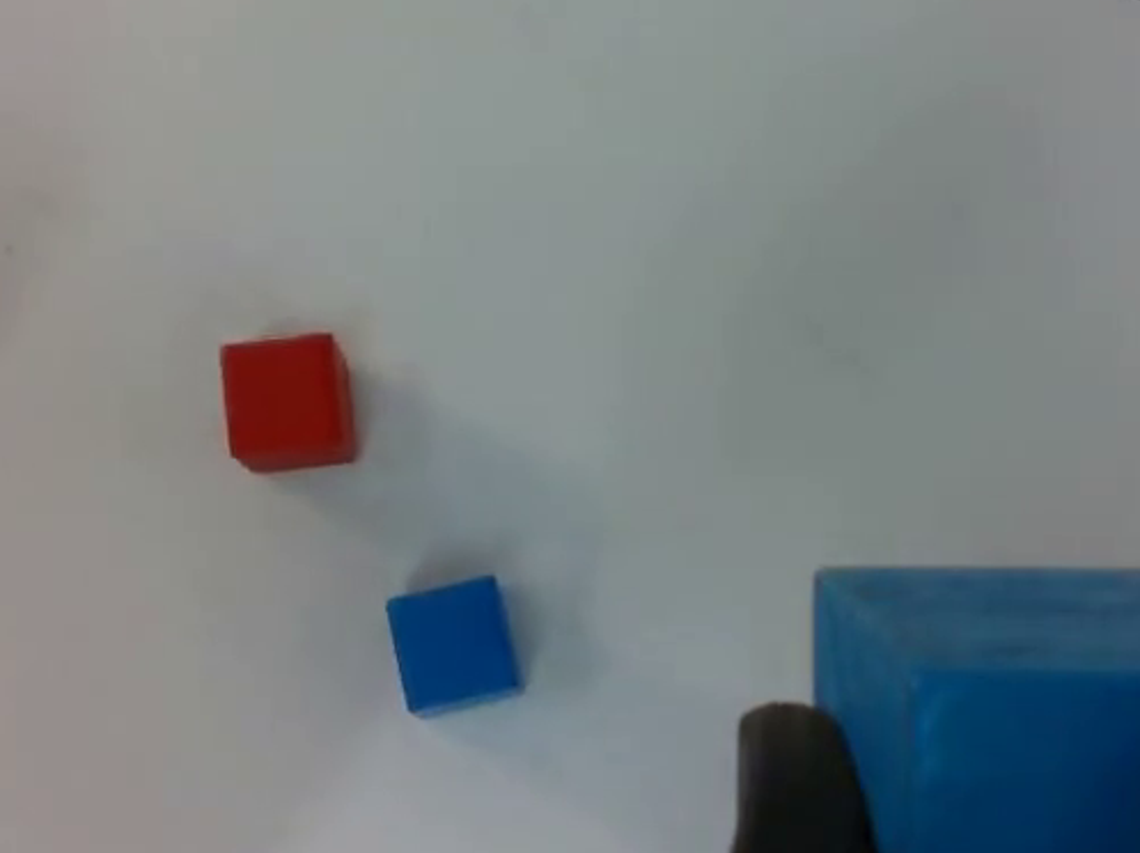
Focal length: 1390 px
Input: How far is the large blue block at (1095, 753) from the red cube at (290, 402)? (Unit: mm) Return JSON.
Output: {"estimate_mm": 298}
Input: Can I get the width of the red cube? (Unit: mm) Return JSON.
Output: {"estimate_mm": 32}
Input: The small blue block at (453, 638) width? (Unit: mm) Return JSON.
Output: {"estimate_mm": 28}
Input: What depth would a depth sensor at the camera report for the small blue block at (453, 638)? (Unit: mm) Return JSON.
Output: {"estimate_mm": 348}
Input: Seen from the camera, which is farther off, the large blue block at (1095, 753) or the red cube? Return JSON.
Output: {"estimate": "red cube"}
